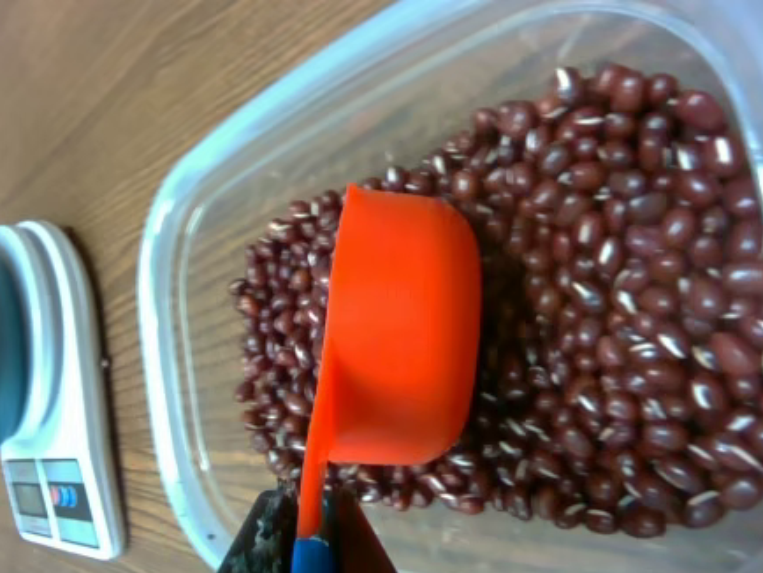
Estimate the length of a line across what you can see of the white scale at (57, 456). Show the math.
Actual span ≈ 21.3 cm
Edges: (28, 221), (69, 551)
Span in pixels = sqrt((69 - 28)^2 + (551 - 221)^2) = 333 px
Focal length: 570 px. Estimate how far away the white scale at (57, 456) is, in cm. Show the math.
Distance from the camera = focal length * actual span / span in pixels = 570 * 21.3 / 333 = 36.5 cm
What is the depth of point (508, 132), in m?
0.124
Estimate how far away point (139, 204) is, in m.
0.320
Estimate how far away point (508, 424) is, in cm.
13.4
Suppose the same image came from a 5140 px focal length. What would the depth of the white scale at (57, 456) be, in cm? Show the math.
Distance from the camera = focal length * actual span / span in pixels = 5140 * 21.3 / 333 = 328.8 cm
